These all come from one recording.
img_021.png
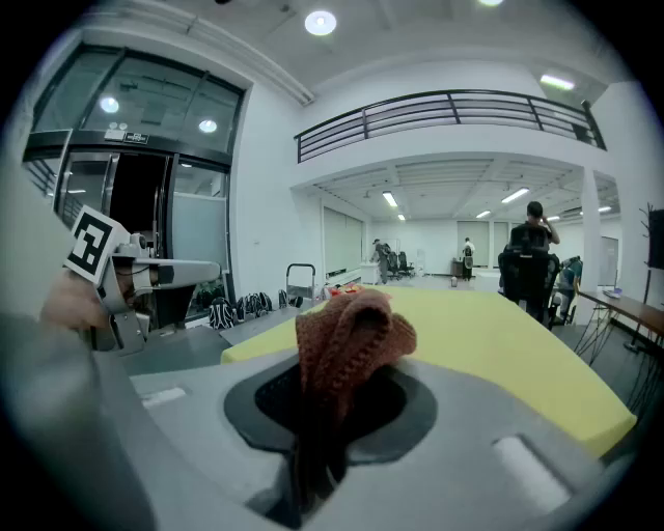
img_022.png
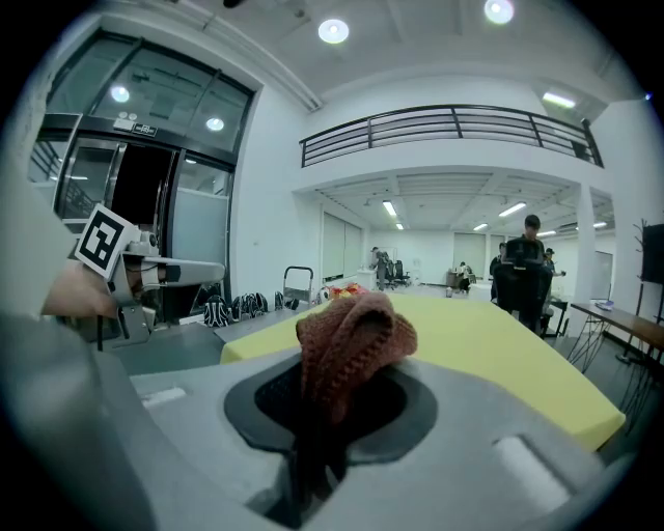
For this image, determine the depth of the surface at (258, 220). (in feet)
Its depth is about 8.4 feet.
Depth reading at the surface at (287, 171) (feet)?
9.6 feet, roughly.
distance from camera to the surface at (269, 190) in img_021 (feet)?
8.6 feet or so.
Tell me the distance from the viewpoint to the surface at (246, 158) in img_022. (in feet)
About 7.0 feet.
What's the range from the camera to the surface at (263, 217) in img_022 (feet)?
About 8.6 feet from the camera.
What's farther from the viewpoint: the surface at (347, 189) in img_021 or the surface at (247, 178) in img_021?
Probably the surface at (347, 189) in img_021.
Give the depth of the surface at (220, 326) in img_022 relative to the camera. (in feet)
Approximately 6.2 feet.
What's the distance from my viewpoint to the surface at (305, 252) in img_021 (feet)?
Depth: 11.9 feet.
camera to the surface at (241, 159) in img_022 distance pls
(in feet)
It's about 7.0 feet away.
